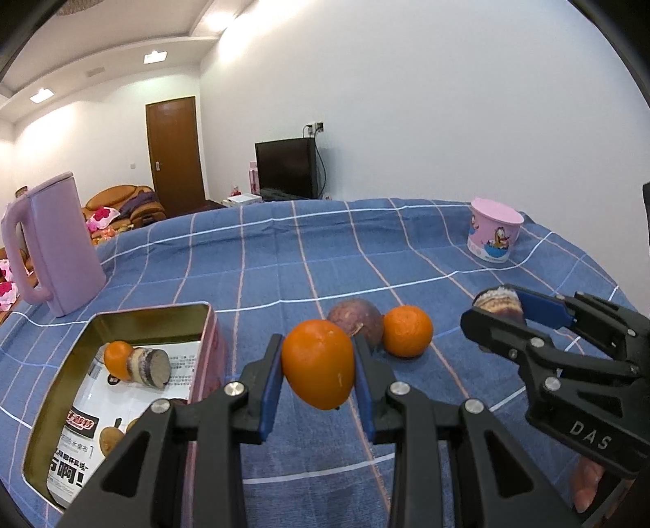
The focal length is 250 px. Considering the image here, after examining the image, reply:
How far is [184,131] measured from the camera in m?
3.29

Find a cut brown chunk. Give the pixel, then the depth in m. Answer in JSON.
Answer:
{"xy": [150, 364], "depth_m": 0.145}

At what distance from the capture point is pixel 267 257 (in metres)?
0.36

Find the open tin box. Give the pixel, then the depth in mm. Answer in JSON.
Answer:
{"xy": [153, 318], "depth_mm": 189}

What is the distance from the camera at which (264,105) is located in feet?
6.37

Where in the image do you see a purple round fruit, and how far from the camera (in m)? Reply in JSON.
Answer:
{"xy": [353, 321], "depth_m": 0.178}

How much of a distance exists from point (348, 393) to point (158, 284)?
329mm

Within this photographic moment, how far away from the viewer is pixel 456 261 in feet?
1.15

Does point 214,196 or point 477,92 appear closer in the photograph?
point 477,92

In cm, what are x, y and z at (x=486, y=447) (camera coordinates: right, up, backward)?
(4.6, -4.9, -4.4)

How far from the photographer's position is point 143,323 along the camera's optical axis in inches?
7.47

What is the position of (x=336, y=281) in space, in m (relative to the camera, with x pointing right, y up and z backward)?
(0.014, -0.022, -0.309)

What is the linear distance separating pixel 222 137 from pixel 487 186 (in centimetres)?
321.6

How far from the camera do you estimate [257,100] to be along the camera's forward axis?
199.1 centimetres

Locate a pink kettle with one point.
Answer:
(54,243)

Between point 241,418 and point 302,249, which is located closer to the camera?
point 241,418

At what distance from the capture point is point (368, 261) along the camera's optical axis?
13.85 inches

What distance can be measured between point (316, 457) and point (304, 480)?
0.71 inches

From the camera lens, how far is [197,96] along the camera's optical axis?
3.17 meters

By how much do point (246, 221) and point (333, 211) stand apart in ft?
0.47

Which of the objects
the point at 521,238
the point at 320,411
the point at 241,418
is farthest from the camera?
the point at 521,238
